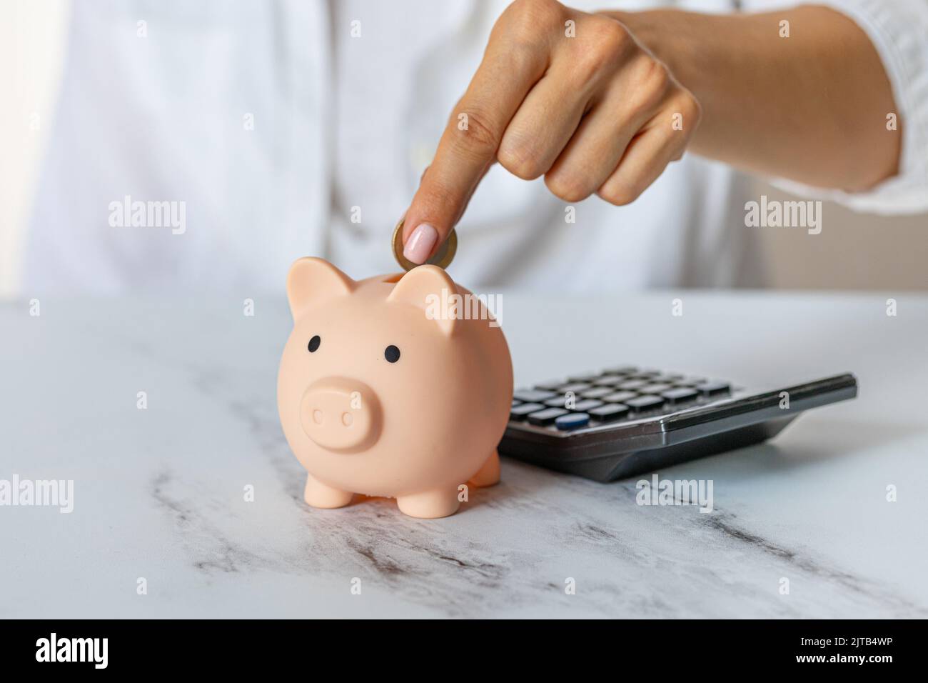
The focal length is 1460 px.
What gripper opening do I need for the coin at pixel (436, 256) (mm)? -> Around 25 mm.
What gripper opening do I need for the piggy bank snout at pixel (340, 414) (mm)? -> Around 30 mm.
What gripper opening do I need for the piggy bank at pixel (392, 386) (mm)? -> Around 87 mm.
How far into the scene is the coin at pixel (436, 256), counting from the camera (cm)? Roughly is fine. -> Around 58 cm.
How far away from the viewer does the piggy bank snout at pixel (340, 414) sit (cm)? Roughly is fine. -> Around 51 cm.
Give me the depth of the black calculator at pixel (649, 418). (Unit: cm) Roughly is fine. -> Around 55 cm.
